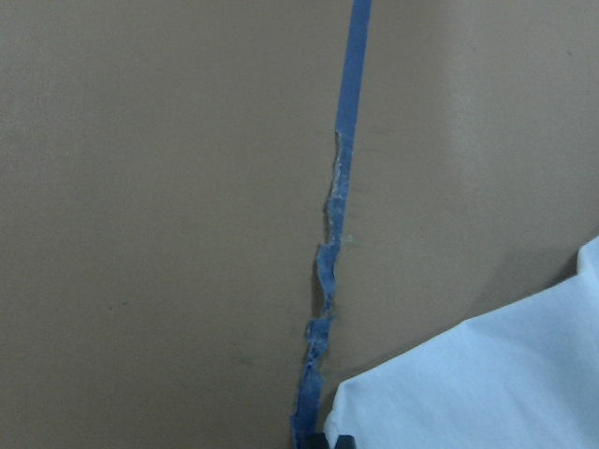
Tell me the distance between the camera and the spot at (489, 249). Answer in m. 0.196 metres
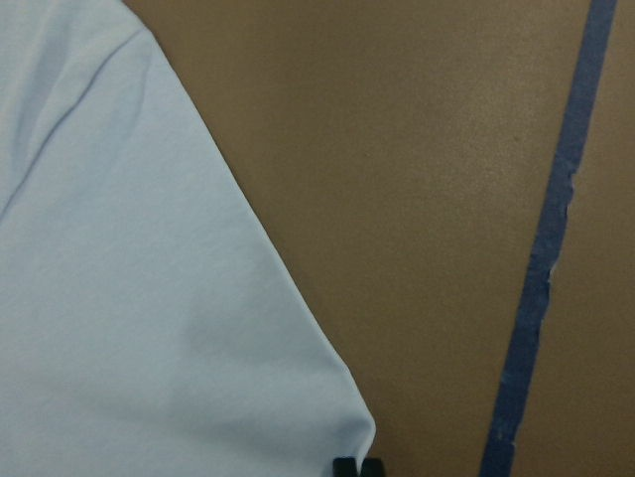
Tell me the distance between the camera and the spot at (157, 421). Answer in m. 0.168 metres
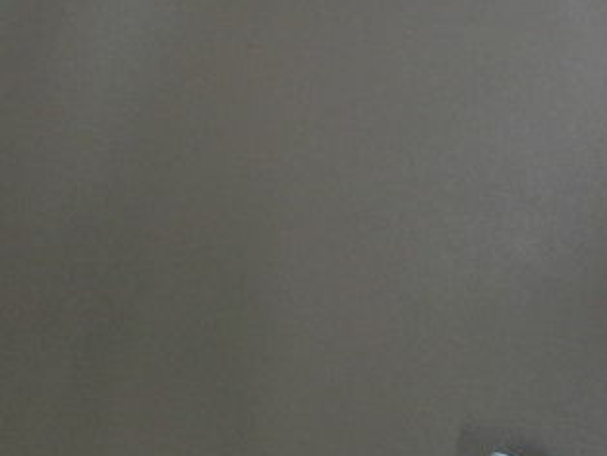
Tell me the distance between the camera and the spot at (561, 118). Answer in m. 0.362 metres
